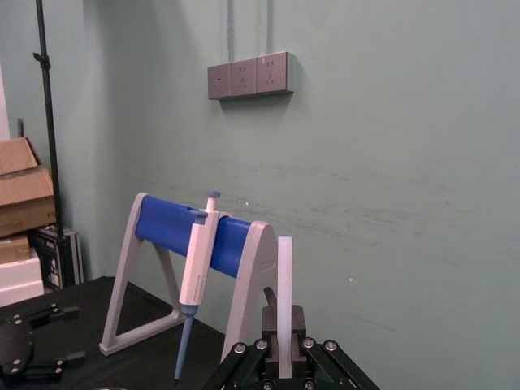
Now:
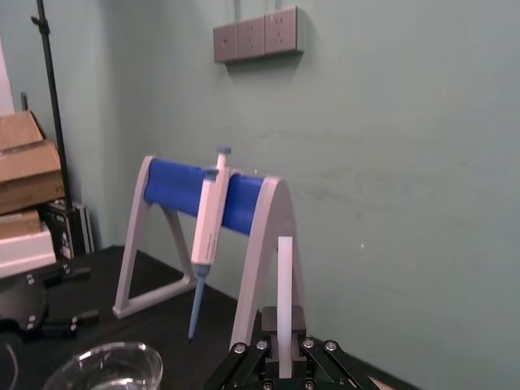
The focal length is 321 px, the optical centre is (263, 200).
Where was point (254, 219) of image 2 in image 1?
[241, 262]
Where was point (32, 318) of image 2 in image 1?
[16, 362]
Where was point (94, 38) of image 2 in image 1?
[93, 71]
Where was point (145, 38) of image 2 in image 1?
[142, 73]
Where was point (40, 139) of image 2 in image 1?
[34, 165]
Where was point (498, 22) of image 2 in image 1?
[471, 74]
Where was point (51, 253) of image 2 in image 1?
[39, 280]
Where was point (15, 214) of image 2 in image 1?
[4, 241]
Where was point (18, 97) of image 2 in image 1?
[14, 124]
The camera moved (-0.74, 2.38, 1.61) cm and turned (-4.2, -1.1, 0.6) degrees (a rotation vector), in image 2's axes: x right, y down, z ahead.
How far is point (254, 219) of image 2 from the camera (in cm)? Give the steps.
In image 1: (241, 262)
Lens distortion: small
Without the rotation = (241, 262) rotated by (4.2, 1.1, -0.6) degrees = (248, 238)
Disparity in y = 238 - 219 = 19 px
Pixels from centre = 238 - 200 = 38 px
Depth = (focal length * move down - pixels from centre * move ahead) / disparity = (321 * 2.38 - 38 * 1.61) / 19 = (763.98 - 61.18) / 19 = 702.8 / 19 = 37.0 cm
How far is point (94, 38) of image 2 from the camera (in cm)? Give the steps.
In image 1: (93, 71)
Lens distortion: small
Without the rotation = (93, 71) rotated by (4.2, 1.1, -0.6) degrees = (94, 46)
Disparity in y = 46 - 38 = 8 px, too small to triangulate
Estimated depth: about 128.4 cm
